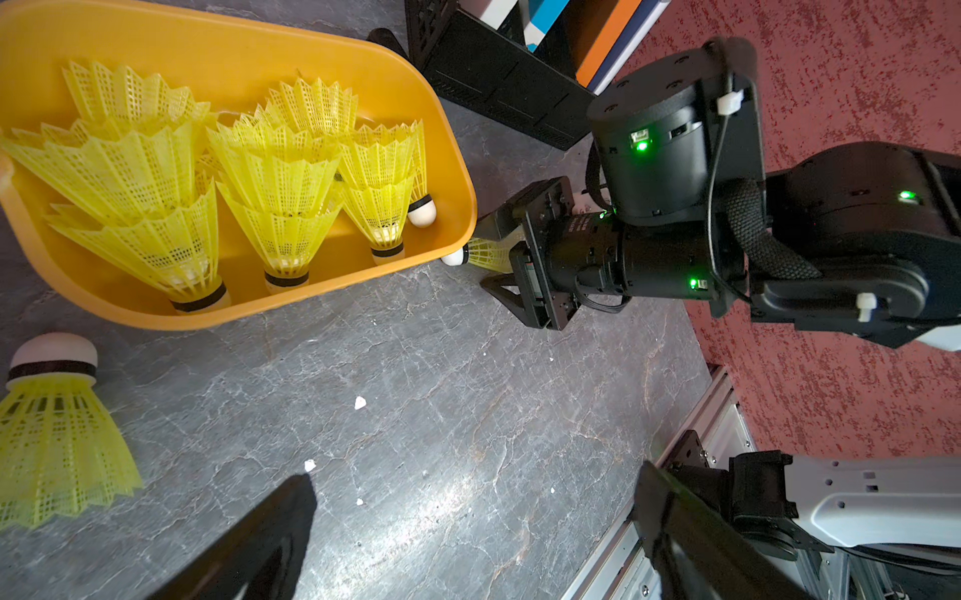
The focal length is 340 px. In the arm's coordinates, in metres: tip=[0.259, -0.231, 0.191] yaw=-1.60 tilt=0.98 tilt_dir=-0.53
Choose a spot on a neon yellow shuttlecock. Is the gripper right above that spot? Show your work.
Neon yellow shuttlecock: at (315, 107)
Where the gripper would land: (324, 451)
Error right in the picture: about -0.048 m
Error up in the picture: about 0.211 m
Picture right, in the arm's axes = (cos(yaw), sin(yaw)) = (cos(-1.60), sin(-1.60)) = (-0.029, -1.000)
Picture up, in the arm's axes = (-sin(yaw), cos(yaw)) = (1.000, -0.029)
Move = error right * picture right + error up * picture up = -0.048 * (-0.029, -1.000) + 0.211 * (1.000, -0.029) = (0.212, 0.042) m
Target = tip + move = (0.259, -0.231) + (0.212, 0.042) = (0.471, -0.189) m
Length of the move = sqrt(0.212^2 + 0.042^2) = 0.216 m
Lined up (within 0.02 m)? 0.216 >= 0.02, so no
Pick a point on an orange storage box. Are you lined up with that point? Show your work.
Orange storage box: at (221, 55)
Where the gripper would land: (324, 451)
Error right in the picture: about -0.103 m
Error up in the picture: about 0.220 m
Picture right, in the arm's axes = (cos(yaw), sin(yaw)) = (cos(-1.60), sin(-1.60)) = (-0.029, -1.000)
Picture up, in the arm's axes = (-sin(yaw), cos(yaw)) = (1.000, -0.029)
Move = error right * picture right + error up * picture up = -0.103 * (-0.029, -1.000) + 0.220 * (1.000, -0.029) = (0.223, 0.097) m
Target = tip + move = (0.259, -0.231) + (0.223, 0.097) = (0.482, -0.134) m
Length of the move = sqrt(0.223^2 + 0.097^2) = 0.243 m
Lined up (within 0.02 m)? 0.243 >= 0.02, so no
